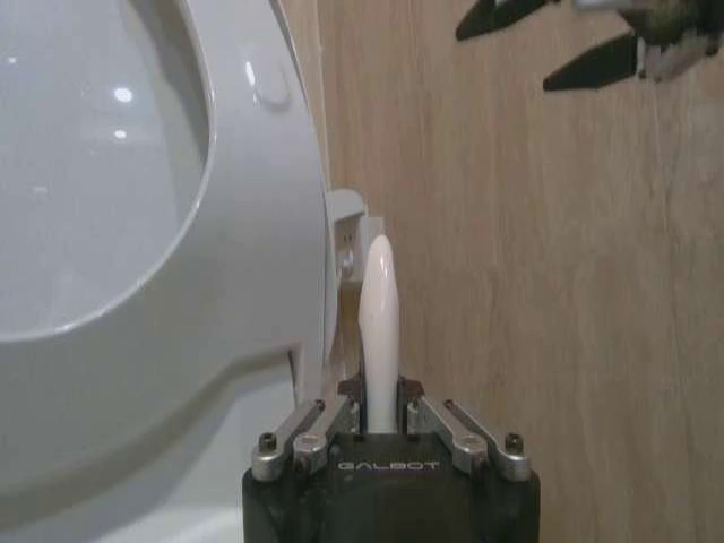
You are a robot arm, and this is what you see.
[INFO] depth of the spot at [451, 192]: 54 cm.
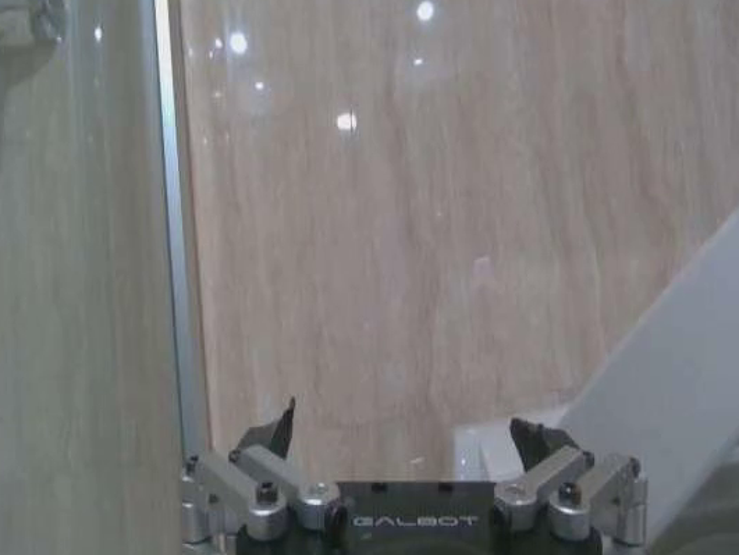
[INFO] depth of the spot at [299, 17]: 83 cm.
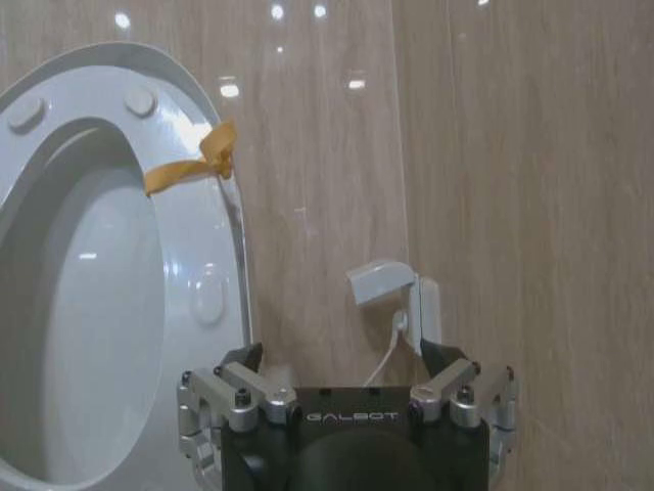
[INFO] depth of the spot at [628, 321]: 23 cm.
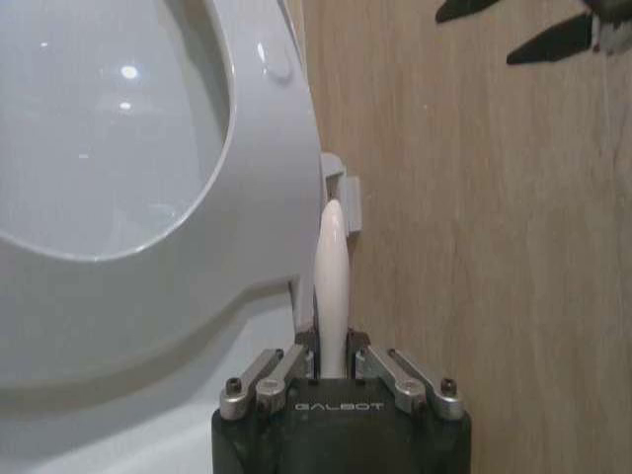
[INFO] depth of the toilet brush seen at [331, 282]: 18 cm.
